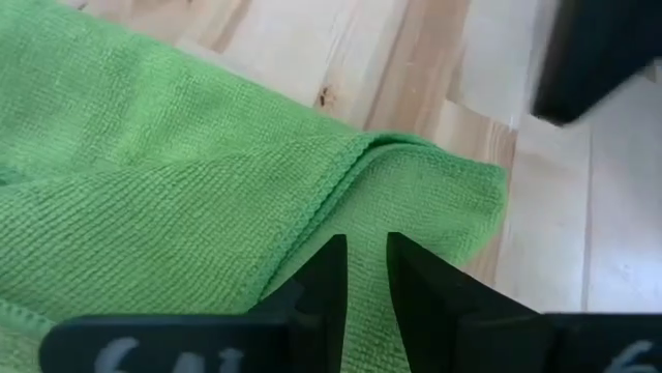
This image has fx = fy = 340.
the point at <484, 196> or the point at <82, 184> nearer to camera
The point at <82, 184>.
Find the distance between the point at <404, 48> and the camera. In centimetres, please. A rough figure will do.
About 18 cm.
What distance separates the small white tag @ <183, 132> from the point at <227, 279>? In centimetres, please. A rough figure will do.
This image doesn't seem to have a small white tag in it.
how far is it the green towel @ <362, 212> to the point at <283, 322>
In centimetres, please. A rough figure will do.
About 10 cm.
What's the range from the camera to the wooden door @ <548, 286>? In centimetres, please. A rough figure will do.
This photo doesn't show any wooden door.
